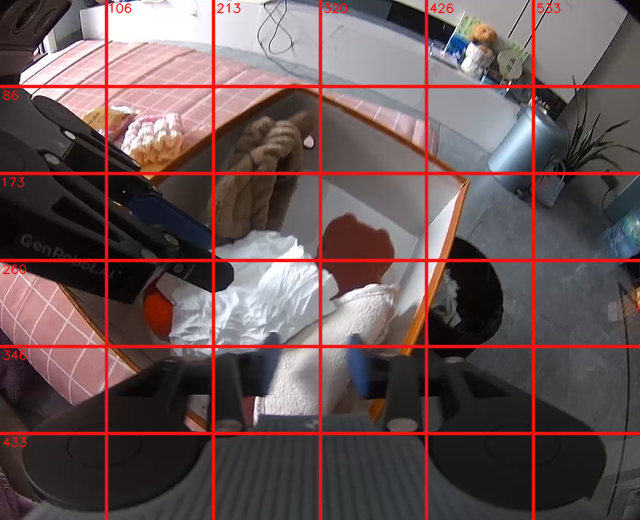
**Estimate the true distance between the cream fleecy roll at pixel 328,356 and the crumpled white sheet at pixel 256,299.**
roughly 6.0 centimetres

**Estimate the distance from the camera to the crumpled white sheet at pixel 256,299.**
roughly 19.7 centimetres

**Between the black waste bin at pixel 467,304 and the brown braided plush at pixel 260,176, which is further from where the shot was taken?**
the black waste bin

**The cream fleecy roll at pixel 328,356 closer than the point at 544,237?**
yes

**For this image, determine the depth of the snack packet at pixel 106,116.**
roughly 31.2 centimetres

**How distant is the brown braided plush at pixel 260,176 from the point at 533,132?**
roughly 125.3 centimetres

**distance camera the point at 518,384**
roughly 73.1 centimetres

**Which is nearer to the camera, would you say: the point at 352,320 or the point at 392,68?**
the point at 352,320

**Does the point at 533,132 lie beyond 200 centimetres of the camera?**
no

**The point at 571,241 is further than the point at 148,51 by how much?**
roughly 64.5 centimetres

